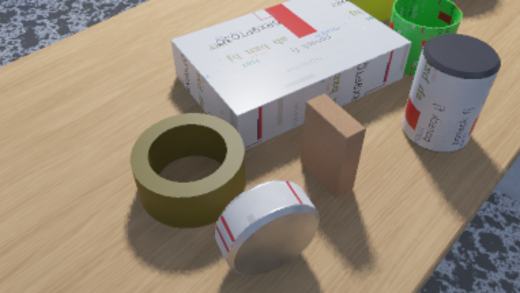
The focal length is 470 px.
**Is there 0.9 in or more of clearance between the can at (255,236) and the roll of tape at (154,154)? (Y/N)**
Y.

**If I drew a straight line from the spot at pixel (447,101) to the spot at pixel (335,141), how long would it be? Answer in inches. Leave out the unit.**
5.0

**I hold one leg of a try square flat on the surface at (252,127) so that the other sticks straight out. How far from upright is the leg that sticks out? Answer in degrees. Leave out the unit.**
90

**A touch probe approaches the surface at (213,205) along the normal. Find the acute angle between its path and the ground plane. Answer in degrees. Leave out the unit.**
0

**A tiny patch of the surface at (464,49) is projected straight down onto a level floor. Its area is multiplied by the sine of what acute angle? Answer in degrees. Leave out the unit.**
90

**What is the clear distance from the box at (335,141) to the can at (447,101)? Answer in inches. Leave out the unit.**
3.8

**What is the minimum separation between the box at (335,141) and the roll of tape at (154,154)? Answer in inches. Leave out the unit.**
2.5

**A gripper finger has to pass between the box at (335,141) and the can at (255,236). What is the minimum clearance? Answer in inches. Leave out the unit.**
1.9

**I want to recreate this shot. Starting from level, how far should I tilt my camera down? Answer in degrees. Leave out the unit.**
47

